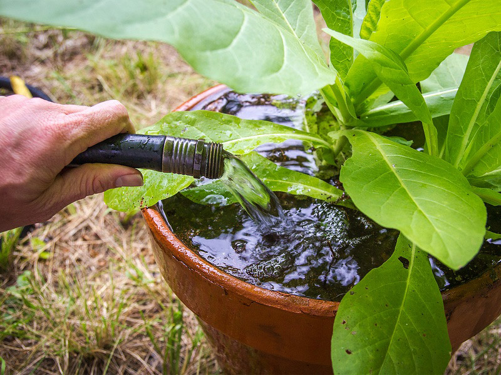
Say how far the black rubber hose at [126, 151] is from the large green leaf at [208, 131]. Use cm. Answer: Looks like 11.6 centimeters.
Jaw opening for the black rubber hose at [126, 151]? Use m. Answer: Something like 0.025 meters.
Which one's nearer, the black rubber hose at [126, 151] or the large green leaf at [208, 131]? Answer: The black rubber hose is in front.
